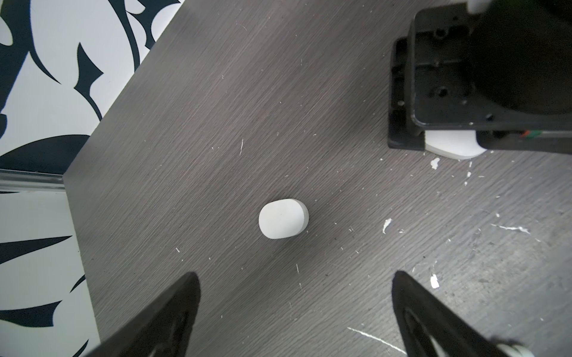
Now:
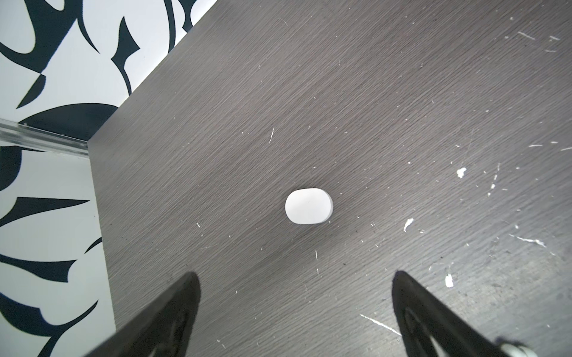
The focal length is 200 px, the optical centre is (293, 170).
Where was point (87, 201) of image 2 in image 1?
[68, 237]
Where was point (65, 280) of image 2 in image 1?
[50, 324]
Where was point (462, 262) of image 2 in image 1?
[446, 260]
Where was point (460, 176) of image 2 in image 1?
[434, 167]
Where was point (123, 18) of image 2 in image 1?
[80, 44]
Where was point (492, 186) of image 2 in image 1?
[468, 174]
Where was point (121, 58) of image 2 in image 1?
[84, 85]
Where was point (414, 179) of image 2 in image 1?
[388, 176]
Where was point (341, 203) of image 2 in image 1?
[317, 210]
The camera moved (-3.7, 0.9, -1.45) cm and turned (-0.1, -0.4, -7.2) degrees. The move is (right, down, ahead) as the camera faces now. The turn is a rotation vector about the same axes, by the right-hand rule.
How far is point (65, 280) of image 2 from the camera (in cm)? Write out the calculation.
In image 1: (50, 324)
Lens distortion: small, but non-square pixels can throw off triangulation
Depth by eye ≈ 40.2 cm
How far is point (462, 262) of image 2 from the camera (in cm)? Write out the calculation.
In image 1: (446, 260)
Lens distortion: small
Without the rotation = (446, 260) rotated by (0.1, 0.4, 7.2) degrees = (436, 279)
Shift in x = 436 - 462 = -26 px
Pixels from centre = 436 - 293 = 143 px
Depth = (focal length × move right - pixels from centre × move ahead) / shift = (200 × (-3.7) - 143 × (-1.45)) / (-26) = (-740 - (-207.35)) / (-26) = -532.65 / (-26) = 20.5 cm
